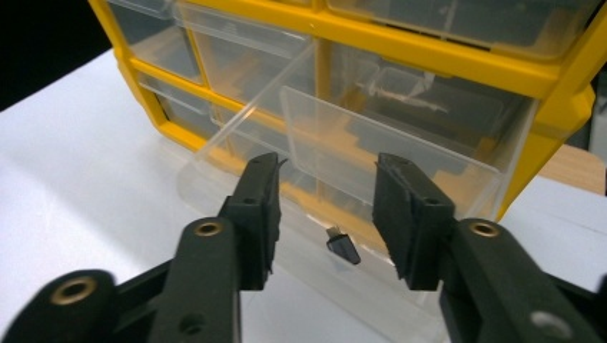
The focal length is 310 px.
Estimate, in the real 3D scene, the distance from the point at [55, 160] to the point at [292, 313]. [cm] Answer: approximately 37.7 centimeters
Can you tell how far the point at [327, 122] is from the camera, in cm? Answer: approximately 16.9 centimeters
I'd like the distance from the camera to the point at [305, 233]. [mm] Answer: approximately 328 millimeters
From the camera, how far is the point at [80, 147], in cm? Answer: approximately 42.7 centimeters
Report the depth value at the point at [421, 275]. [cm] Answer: approximately 8.3 centimeters
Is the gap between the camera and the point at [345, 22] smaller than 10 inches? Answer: yes
